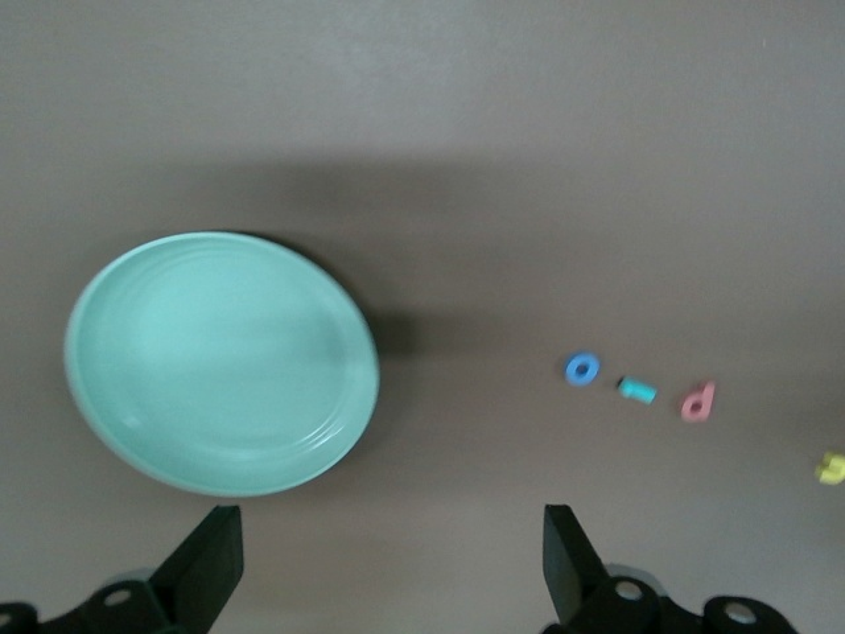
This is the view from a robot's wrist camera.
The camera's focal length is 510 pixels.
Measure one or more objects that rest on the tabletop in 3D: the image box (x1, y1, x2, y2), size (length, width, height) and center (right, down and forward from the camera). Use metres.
1. turquoise plate: [65, 232, 379, 497], [0.195, 0.191, 0.026], [-0.133, 0.037, 0.356] m

